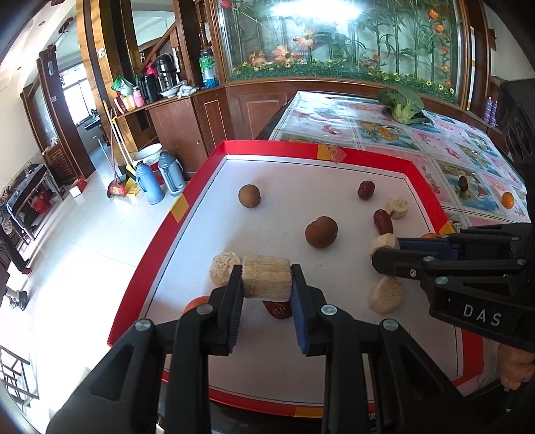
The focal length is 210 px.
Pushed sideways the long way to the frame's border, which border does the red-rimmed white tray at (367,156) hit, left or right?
Left.

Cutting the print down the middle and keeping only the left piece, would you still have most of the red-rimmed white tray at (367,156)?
No.

